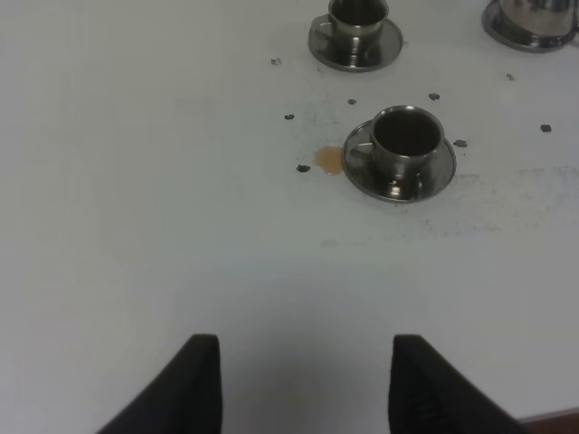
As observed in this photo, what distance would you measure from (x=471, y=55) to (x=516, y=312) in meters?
0.280

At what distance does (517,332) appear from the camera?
1.232ft

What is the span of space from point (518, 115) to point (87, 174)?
1.238 ft

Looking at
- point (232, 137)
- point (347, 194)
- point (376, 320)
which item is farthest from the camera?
point (232, 137)

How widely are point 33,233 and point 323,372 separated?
0.236 metres

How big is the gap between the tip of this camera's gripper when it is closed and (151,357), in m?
0.259

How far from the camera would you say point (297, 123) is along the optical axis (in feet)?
1.593

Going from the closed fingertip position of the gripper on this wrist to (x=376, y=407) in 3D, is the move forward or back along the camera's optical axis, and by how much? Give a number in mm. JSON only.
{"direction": "forward", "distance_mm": 219}

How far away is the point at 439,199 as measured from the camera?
0.440 meters

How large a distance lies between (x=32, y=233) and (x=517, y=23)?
1.610 ft

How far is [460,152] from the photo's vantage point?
471mm

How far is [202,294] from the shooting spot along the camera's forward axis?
385 mm

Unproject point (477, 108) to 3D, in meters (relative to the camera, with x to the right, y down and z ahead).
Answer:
(0.166, -0.102, 0.502)

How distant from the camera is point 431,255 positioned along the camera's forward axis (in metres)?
0.409

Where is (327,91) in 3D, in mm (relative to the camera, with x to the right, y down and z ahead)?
(31, -120, 510)

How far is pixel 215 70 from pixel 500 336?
342 mm

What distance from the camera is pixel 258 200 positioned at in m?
0.435

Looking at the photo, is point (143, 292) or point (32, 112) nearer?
point (143, 292)

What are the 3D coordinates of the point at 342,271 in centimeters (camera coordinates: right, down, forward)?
(3.5, 3.7, 39.9)

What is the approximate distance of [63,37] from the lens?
54.3cm

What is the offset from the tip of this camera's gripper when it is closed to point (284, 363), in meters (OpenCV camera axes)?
(-0.010, 0.063, 0.234)

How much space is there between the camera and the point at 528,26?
555 millimetres

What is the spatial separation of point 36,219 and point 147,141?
108mm

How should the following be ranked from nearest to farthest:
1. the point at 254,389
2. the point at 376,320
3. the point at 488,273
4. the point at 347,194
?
1. the point at 254,389
2. the point at 376,320
3. the point at 488,273
4. the point at 347,194

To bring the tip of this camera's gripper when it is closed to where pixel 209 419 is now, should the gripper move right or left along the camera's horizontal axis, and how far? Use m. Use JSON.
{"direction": "left", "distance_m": 0.020}

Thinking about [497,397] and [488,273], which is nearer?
[497,397]

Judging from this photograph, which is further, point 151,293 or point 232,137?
point 232,137
